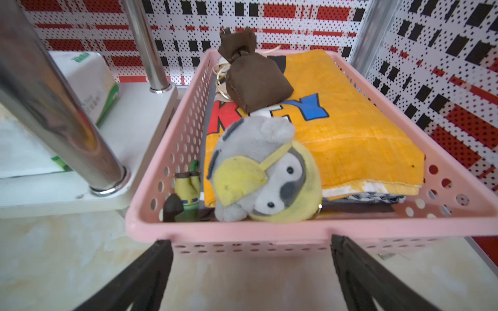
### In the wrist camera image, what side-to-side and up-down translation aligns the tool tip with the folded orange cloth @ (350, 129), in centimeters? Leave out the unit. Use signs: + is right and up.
(10.1, 2.8)

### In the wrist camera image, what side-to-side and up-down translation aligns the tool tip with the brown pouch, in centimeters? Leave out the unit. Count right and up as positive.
(0.5, 6.7)

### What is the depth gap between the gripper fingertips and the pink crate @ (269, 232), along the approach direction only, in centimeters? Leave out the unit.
1.4

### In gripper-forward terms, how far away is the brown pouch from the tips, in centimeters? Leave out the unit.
15.9

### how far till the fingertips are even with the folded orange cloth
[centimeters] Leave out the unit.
10.9

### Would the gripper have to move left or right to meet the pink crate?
right

